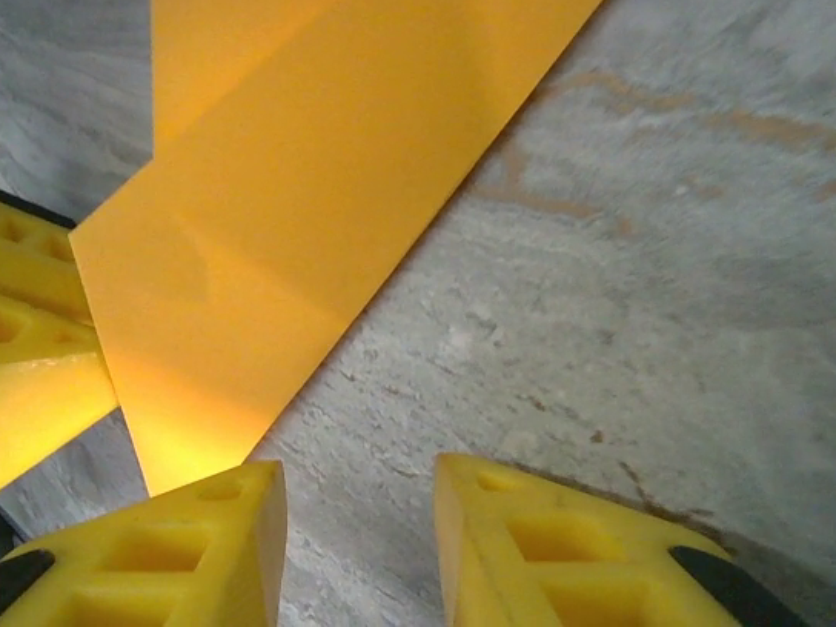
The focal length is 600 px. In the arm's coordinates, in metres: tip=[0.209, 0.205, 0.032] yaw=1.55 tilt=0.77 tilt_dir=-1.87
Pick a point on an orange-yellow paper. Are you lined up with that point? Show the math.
Orange-yellow paper: at (337, 80)
Spot straight below the gripper: (433, 436)
Error right in the image ≈ -0.014 m
Error up in the image ≈ 0.061 m
Image right, in the arm's axes = (cos(yaw), sin(yaw)) = (cos(1.55), sin(1.55)) = (0.021, 1.000)
Image up, in the arm's axes = (-sin(yaw), cos(yaw)) = (-1.000, 0.021)
Move = error right × image right + error up × image up = -0.014 × (0.021, 1.000) + 0.061 × (-1.000, 0.021) = (-0.061, -0.013) m
Goal = tip + move = (0.209, 0.205) + (-0.061, -0.013) = (0.148, 0.192) m
Distance to move = √((-0.061)² + (-0.013)²) = 0.062 m
Lined up (within 0.02 m)? 0.062 ≥ 0.02, so no
